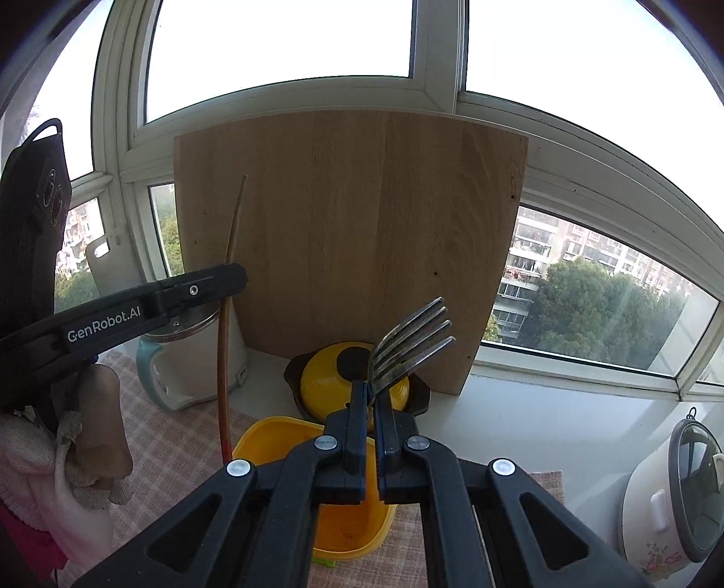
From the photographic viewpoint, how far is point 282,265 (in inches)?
16.12

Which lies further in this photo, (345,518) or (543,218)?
(543,218)

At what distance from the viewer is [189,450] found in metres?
0.32

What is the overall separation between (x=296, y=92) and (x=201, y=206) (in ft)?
0.81

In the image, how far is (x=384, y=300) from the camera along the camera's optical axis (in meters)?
0.40

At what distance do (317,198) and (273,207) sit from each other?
2.79 inches

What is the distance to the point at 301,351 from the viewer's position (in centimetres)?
48.8

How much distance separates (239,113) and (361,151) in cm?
22.4

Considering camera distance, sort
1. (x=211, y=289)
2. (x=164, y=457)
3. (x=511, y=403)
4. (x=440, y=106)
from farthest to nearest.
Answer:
(x=511, y=403), (x=164, y=457), (x=440, y=106), (x=211, y=289)

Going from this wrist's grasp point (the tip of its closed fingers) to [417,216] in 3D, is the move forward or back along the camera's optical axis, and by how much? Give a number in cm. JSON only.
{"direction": "forward", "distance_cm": 20.0}

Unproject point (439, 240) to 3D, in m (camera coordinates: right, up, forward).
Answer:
(0.095, 0.094, 0.337)

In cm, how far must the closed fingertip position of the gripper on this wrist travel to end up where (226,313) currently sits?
9.6

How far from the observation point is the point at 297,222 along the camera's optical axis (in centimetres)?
37.0

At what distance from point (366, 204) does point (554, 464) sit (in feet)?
1.61

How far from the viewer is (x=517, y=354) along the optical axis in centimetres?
50.8

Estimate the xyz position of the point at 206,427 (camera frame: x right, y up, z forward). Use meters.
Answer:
(-0.248, -0.177, 0.359)

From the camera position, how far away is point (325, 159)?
317 millimetres

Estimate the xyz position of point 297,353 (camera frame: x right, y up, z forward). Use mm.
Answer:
(-121, -69, 493)

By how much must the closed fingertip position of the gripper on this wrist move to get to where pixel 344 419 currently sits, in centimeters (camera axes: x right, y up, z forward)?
(-0.9, -0.1, -3.5)

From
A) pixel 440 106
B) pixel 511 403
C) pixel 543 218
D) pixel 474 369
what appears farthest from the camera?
pixel 474 369

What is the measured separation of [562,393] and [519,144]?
1.548 feet

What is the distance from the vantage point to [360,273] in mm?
387

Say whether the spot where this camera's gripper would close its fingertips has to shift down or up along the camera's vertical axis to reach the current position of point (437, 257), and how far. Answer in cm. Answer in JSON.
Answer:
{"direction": "up", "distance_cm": 11.1}

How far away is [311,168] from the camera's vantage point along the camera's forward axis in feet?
1.07

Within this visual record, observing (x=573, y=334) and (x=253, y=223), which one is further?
(x=573, y=334)

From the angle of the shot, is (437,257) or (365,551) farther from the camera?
(437,257)

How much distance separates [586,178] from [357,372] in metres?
0.41
